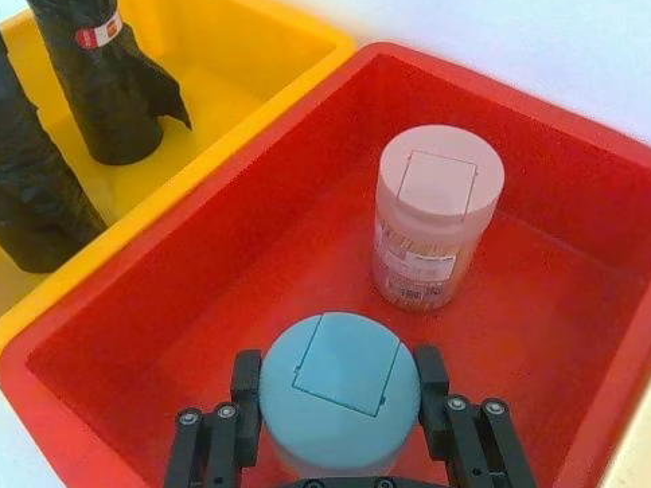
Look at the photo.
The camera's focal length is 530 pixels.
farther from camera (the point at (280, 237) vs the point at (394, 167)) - The point at (280, 237).
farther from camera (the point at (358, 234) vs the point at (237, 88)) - The point at (237, 88).
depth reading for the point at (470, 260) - 23.6cm.
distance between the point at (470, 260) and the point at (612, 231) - 8.1cm.
